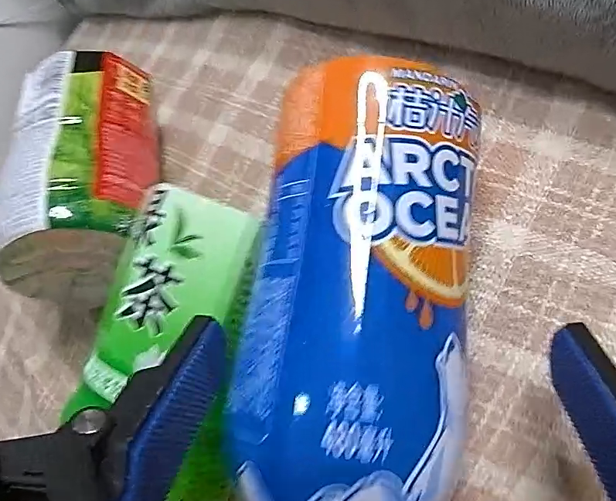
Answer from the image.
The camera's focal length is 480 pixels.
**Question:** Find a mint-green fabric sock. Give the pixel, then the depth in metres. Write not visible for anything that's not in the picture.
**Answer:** not visible

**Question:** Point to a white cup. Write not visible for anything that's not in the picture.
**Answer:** not visible

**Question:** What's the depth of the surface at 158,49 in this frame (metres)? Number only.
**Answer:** 0.273

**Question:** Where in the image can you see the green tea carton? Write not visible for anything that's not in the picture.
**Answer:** 165,297

